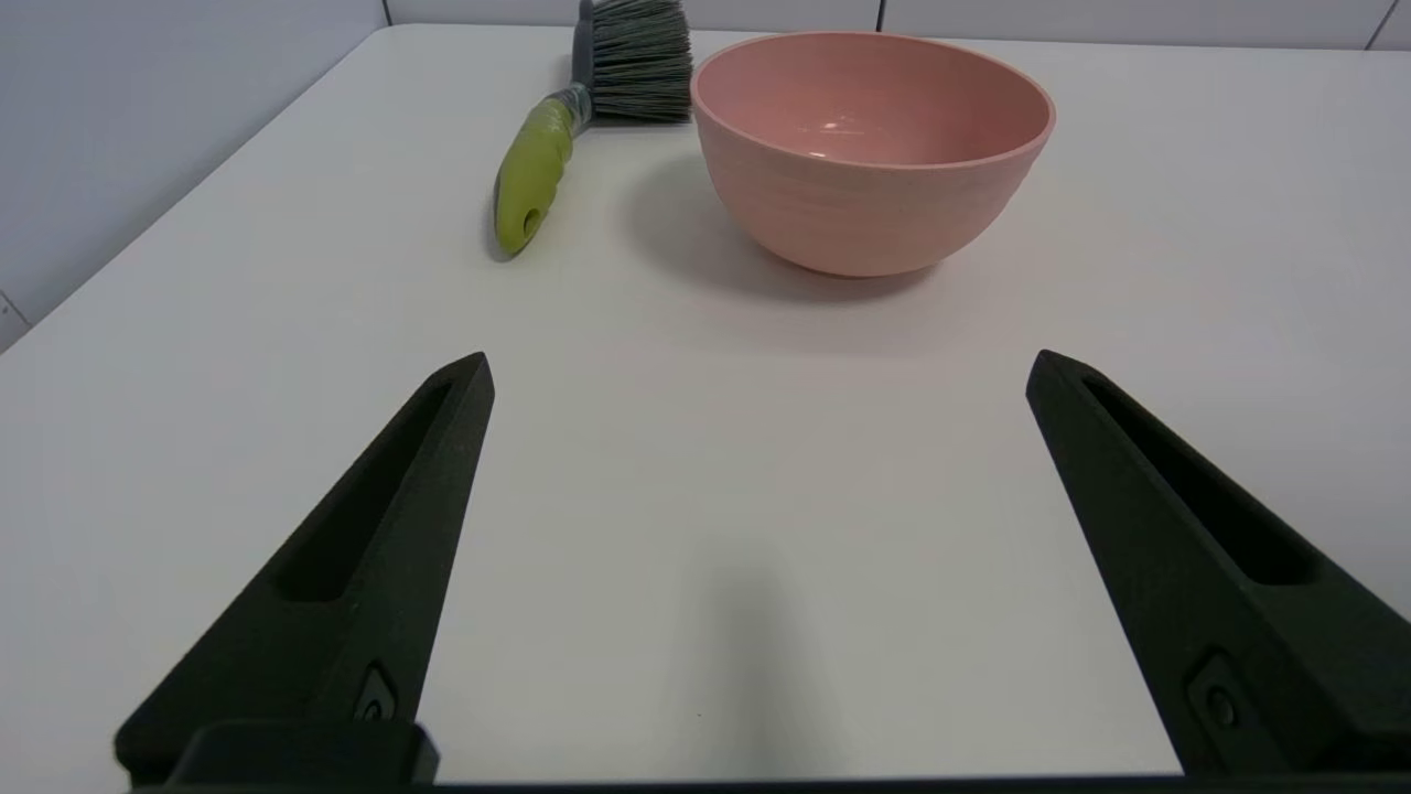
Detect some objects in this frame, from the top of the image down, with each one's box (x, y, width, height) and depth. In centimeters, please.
green handled brush: [495, 0, 197, 255]; 42.8 cm
pink bowl: [691, 32, 364, 245]; 36.3 cm

